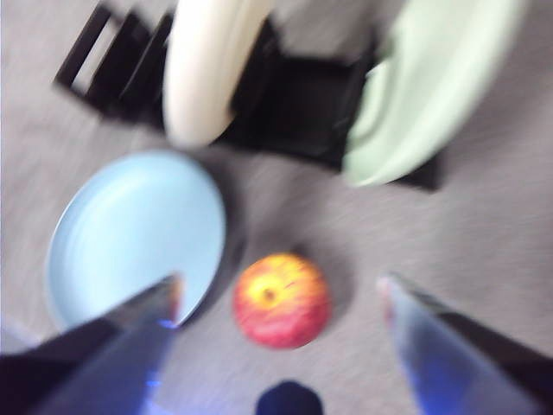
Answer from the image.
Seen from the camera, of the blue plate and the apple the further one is the blue plate.
